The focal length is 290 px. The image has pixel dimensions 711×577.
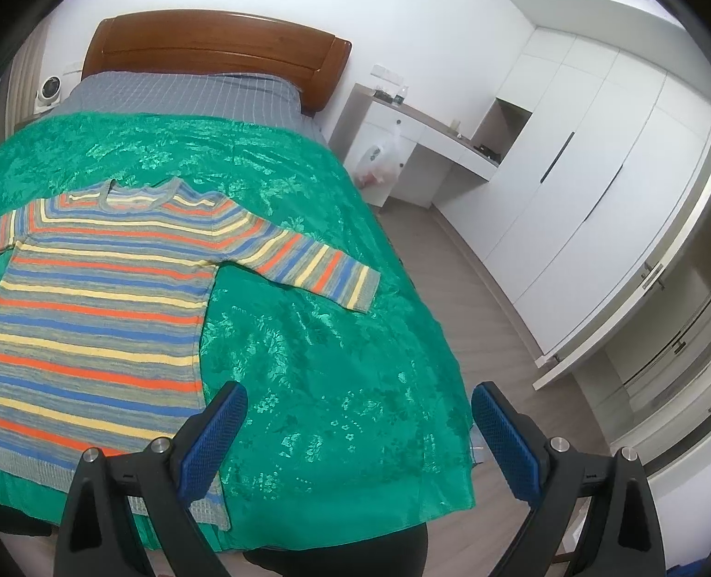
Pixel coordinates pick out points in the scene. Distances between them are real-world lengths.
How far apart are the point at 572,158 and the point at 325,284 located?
194.8 cm

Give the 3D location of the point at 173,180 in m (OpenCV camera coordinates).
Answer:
(-0.350, -0.214, 0.438)

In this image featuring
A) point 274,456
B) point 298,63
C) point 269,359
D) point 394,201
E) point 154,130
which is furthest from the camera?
point 394,201

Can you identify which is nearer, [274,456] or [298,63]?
[274,456]

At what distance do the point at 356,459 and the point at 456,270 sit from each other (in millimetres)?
1899

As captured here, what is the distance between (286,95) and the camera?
1.303 metres

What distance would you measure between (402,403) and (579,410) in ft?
6.480

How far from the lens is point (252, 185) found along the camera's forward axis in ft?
1.872

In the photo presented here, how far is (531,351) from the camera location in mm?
1586

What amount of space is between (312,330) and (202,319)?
142 mm

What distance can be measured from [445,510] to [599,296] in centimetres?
163.6

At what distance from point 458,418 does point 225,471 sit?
11.27 inches

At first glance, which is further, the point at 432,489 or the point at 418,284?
the point at 418,284

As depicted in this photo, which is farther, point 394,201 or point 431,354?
point 394,201

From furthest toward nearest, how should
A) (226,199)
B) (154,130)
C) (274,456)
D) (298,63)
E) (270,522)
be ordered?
(298,63) → (154,130) → (226,199) → (274,456) → (270,522)

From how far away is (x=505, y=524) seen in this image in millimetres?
691

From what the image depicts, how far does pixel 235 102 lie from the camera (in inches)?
42.96

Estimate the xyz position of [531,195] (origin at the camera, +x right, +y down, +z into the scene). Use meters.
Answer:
(1.243, -0.678, 1.658)

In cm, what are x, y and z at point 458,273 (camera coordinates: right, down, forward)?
(73.5, -11.3, 194.5)

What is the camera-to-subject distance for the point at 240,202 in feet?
1.653

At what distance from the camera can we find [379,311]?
0.430 meters

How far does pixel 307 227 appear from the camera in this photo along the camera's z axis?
1.693 feet

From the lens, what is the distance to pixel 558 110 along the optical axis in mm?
1356
